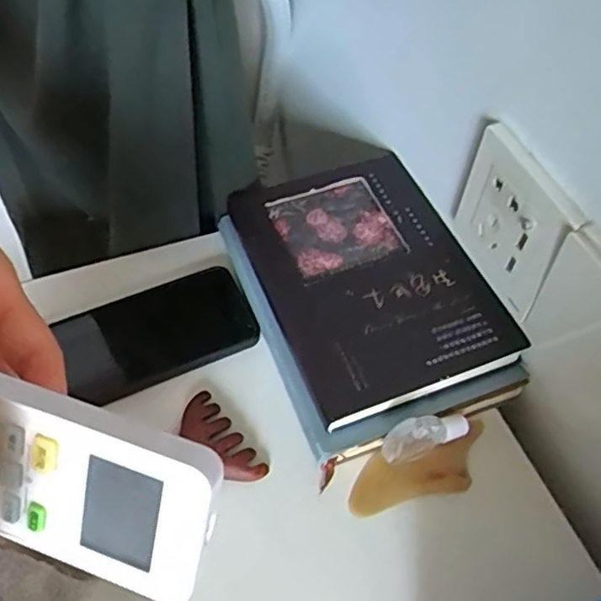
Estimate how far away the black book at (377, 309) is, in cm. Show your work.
Opposite edges: (327, 170), (431, 393)
True span: about 17.2 cm
Apparent span = sqrt((431 - 327)^2 + (393 - 170)^2) = 246 px
Focal length: about 620 px
Distance from the camera = focal length * true span / apparent span = 620 * 17.2 / 246 = 43.3 cm
